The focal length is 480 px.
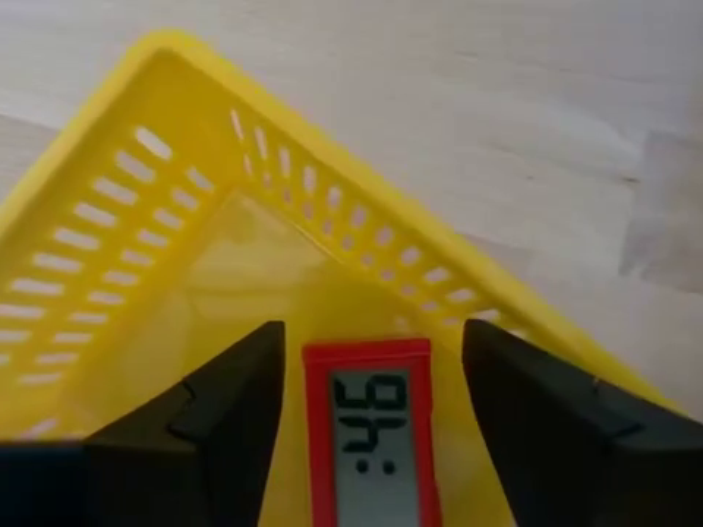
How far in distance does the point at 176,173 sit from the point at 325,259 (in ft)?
0.163

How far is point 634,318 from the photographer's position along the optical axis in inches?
5.84

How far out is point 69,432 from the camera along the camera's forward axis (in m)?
0.142

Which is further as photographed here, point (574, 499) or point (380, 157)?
point (380, 157)

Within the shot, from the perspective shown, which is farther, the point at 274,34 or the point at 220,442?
the point at 274,34

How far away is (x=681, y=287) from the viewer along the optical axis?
0.149 m

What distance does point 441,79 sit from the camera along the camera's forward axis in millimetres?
151

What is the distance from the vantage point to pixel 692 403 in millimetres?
148

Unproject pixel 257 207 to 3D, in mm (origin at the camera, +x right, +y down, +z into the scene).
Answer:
(-29, -17, 146)

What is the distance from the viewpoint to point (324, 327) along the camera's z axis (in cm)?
14.5

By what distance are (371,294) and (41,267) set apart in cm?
8.7

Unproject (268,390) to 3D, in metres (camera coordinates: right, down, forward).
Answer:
(-0.015, 0.023, 0.087)

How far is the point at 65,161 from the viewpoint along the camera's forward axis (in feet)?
0.300

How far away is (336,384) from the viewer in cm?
11.7

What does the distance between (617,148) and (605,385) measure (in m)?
0.104

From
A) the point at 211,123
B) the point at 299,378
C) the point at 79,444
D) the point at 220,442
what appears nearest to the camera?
the point at 79,444

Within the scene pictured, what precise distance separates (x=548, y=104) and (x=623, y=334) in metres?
0.075

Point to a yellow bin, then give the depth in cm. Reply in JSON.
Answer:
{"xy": [88, 278], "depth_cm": 12.4}

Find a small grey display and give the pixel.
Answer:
(369, 425)
